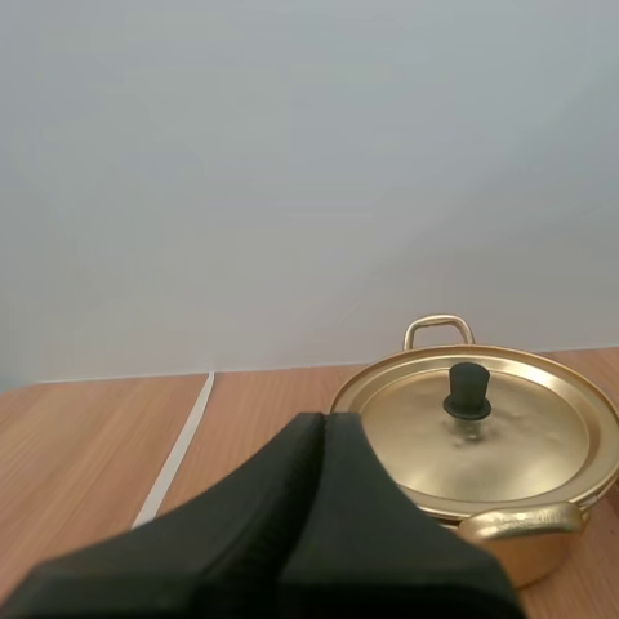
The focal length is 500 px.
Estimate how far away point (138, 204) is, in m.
0.439
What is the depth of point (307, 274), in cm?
47.1
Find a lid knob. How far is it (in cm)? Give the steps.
Position in the image: (466, 402)
Endpoints: (467, 363), (467, 419)
Apparent size = 419 - 363 = 56 px
Physical size ≈ 3.2 cm
Distance = focal length · physical size / apparent size = 500 · 3.2 / 56 = 28.6 cm
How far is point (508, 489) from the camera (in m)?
0.239
